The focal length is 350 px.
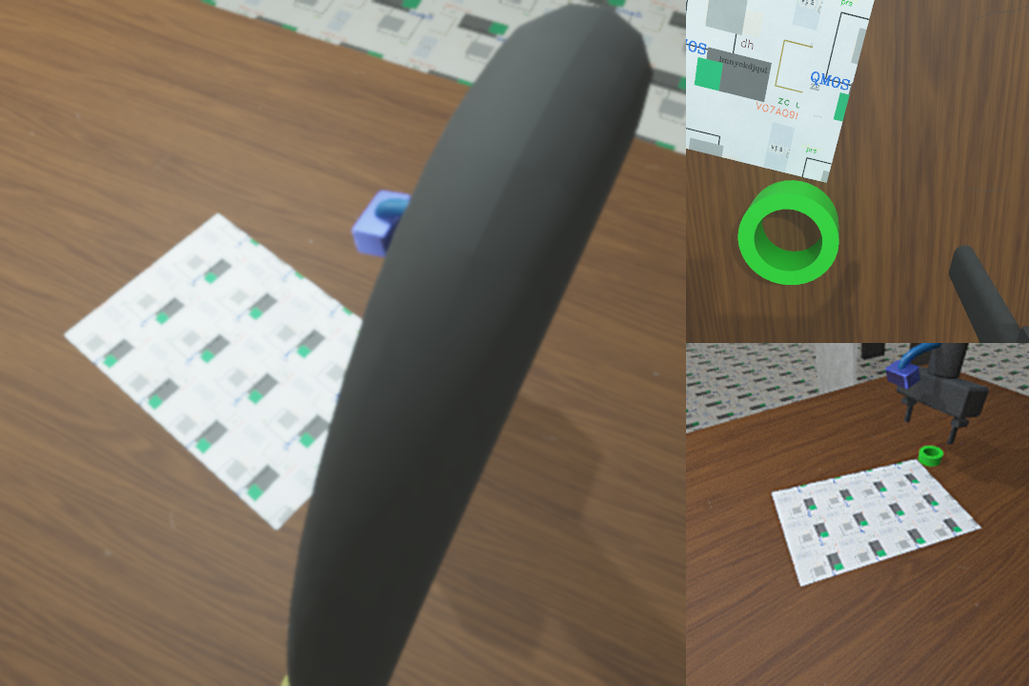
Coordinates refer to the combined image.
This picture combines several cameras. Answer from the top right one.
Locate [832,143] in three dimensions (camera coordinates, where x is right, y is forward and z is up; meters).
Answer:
(-0.012, 0.169, 0.014)

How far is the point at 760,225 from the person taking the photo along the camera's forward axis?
0.563 ft

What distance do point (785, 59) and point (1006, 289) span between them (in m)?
0.163

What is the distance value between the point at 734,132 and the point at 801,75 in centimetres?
4.3

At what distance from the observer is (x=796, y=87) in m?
0.160

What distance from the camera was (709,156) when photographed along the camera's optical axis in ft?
0.548

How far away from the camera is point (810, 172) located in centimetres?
17.2

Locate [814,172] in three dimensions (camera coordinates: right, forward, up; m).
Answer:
(-0.022, 0.172, -0.001)

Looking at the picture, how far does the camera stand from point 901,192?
17.8 centimetres

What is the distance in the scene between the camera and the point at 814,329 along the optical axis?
0.651 ft

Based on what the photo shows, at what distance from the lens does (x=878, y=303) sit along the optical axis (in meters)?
0.195

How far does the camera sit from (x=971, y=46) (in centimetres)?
16.0

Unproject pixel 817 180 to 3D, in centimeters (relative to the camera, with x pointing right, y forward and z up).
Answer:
(-2.0, 17.4, -0.4)

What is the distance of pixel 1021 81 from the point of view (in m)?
0.166
